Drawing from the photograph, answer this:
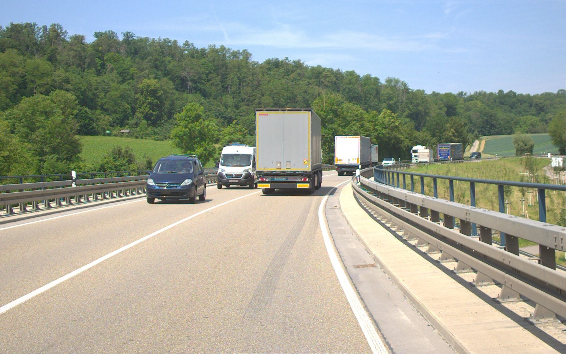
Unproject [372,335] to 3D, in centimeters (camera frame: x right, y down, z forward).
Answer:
(79, 140, 874)

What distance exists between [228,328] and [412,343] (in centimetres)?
172

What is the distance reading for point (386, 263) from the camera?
14.8m

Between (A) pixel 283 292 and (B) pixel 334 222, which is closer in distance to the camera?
(A) pixel 283 292

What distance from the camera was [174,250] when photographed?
16.9 meters

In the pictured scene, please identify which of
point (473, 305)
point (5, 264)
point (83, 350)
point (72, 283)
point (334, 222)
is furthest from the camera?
point (334, 222)

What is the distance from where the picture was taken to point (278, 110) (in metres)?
45.3

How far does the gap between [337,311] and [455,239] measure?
2626mm

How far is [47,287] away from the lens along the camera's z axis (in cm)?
1198

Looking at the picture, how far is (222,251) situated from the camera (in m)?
16.9

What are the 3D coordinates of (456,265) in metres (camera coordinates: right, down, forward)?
(2.31, 1.20, 13.30)

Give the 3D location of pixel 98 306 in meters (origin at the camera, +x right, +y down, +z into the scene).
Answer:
(-1.89, 1.37, 10.45)

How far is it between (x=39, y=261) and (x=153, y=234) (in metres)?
5.63

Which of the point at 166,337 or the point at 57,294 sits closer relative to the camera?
the point at 166,337

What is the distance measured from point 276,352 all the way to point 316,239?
11859mm

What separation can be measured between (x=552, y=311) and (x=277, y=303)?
10.7 ft

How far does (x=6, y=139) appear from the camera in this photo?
75.3 meters

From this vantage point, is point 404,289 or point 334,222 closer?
point 404,289

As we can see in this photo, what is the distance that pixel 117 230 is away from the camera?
70.9 feet

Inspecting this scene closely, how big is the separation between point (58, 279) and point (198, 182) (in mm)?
25332

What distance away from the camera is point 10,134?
75328 millimetres

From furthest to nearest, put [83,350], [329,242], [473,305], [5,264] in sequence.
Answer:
1. [329,242]
2. [5,264]
3. [473,305]
4. [83,350]

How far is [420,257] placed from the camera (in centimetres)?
1463
